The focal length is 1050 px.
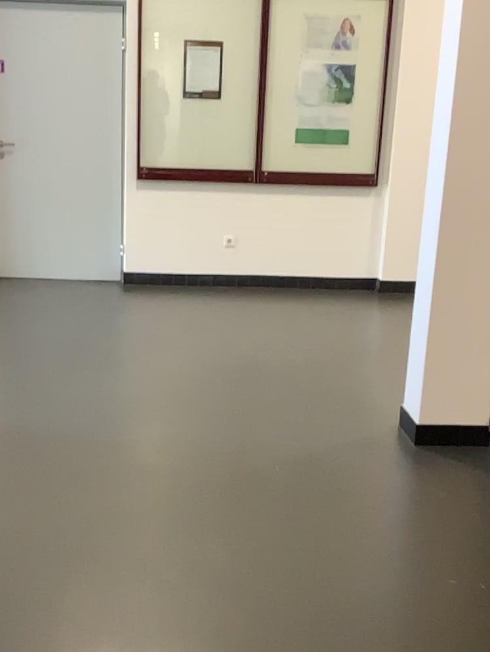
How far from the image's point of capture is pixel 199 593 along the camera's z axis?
3.04 metres

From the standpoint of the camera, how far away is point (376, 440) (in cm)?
456

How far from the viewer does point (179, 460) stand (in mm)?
4155

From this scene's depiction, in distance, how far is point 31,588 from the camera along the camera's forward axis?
3012 millimetres

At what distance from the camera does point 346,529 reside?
3.59 meters

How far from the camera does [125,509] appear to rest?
3.64 metres

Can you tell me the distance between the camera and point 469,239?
4.36 meters

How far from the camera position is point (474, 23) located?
4194 mm

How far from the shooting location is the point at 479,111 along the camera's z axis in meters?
4.26
